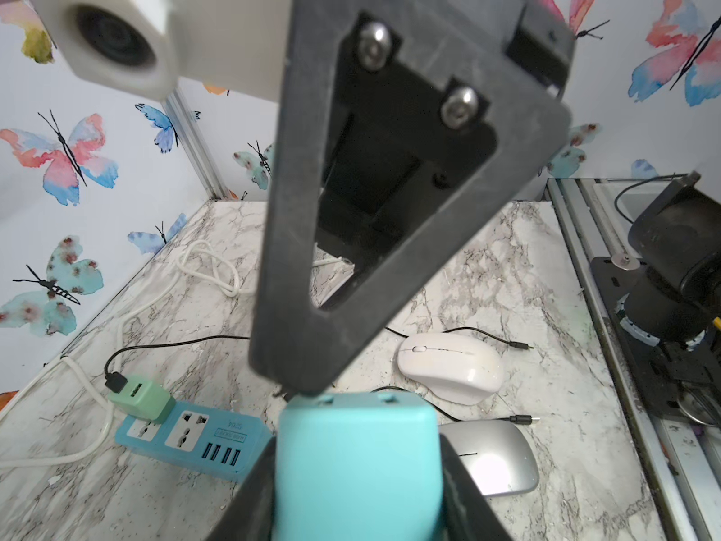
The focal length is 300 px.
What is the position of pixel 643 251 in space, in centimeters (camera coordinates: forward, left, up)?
(28.7, -25.8, 1.6)

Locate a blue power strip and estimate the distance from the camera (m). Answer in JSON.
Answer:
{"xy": [195, 433], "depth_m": 0.295}

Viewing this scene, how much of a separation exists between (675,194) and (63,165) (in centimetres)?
75.4

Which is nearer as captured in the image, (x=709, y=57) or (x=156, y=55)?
(x=156, y=55)

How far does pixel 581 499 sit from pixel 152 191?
2.513 feet

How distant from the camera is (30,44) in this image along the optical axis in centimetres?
41.1

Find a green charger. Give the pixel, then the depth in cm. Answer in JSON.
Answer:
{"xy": [140, 397], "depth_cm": 28.1}

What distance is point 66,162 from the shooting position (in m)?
0.458

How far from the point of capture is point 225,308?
0.453 meters

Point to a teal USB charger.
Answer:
[358, 459]

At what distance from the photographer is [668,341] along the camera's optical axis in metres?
0.310

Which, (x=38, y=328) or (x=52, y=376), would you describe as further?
(x=38, y=328)

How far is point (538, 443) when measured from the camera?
283mm

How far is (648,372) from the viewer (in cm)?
30.3

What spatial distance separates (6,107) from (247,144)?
363mm

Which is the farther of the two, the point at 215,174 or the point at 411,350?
the point at 215,174

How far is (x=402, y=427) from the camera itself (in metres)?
0.068

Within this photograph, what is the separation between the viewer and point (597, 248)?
17.44 inches

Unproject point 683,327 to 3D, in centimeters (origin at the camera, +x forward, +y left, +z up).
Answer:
(29.3, -30.1, -5.0)

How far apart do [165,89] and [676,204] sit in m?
0.373
